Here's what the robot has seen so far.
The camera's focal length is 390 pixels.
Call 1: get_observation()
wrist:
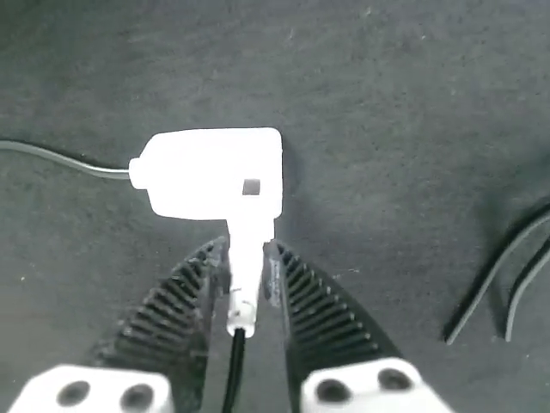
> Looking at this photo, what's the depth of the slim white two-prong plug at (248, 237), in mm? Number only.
130
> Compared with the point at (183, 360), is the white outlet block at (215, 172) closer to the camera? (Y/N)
N
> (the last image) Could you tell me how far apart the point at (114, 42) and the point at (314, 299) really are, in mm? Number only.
110
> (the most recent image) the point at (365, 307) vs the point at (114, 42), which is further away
point at (365, 307)
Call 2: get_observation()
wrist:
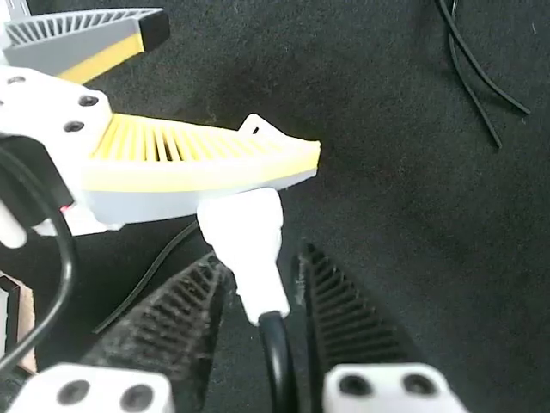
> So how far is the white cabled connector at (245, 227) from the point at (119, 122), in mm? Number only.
46
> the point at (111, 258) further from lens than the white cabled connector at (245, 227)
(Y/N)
Y
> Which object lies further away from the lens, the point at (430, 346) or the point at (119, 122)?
point at (430, 346)
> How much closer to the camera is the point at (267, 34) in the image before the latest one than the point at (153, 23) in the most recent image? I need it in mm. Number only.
30
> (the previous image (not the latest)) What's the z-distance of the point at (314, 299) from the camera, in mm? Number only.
103
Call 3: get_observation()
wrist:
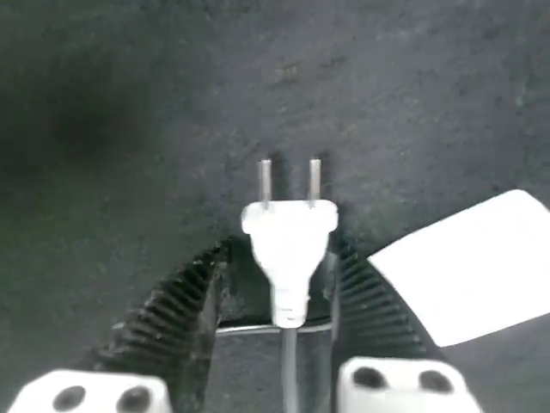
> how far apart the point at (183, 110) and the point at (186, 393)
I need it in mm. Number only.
66
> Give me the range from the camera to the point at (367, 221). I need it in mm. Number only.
112
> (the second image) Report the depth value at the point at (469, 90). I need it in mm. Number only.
256
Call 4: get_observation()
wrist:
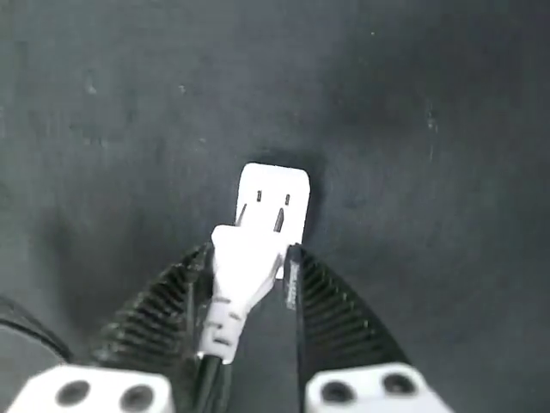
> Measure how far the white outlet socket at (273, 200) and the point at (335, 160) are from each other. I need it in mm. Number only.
37
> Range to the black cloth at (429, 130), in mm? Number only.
166
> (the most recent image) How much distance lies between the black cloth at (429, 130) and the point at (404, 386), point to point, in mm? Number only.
119
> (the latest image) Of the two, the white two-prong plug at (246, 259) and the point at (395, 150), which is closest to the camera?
white two-prong plug at (246, 259)
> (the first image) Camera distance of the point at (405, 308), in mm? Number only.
187
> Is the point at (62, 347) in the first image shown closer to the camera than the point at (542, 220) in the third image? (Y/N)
N
